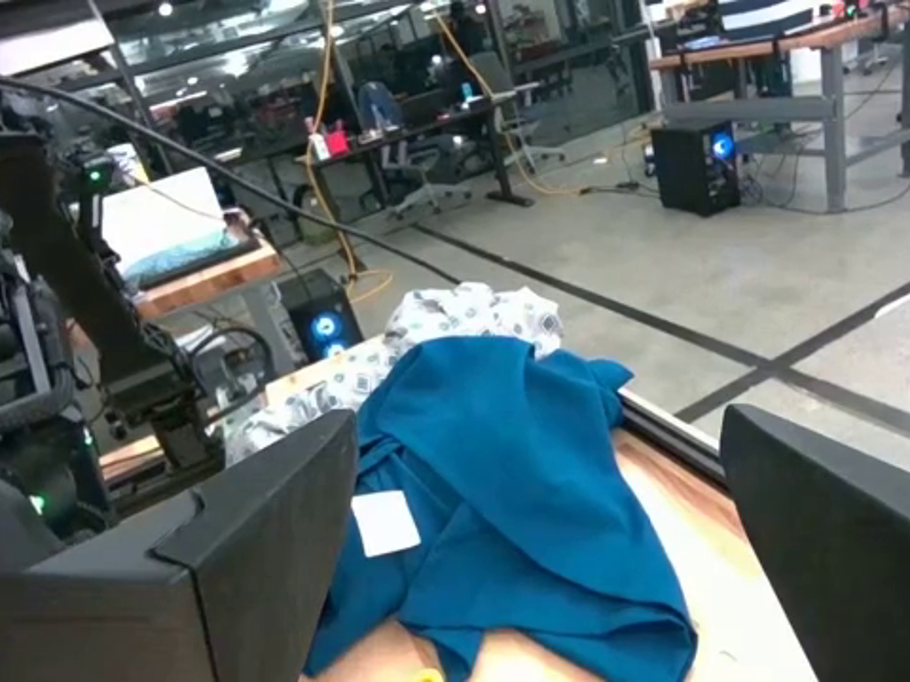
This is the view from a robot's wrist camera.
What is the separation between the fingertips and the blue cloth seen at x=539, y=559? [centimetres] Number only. 34.8
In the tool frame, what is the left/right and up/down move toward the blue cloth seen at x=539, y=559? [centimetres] right by 2.0 and down by 23.8
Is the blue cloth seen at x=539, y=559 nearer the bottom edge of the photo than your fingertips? yes
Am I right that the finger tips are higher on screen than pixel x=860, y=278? no
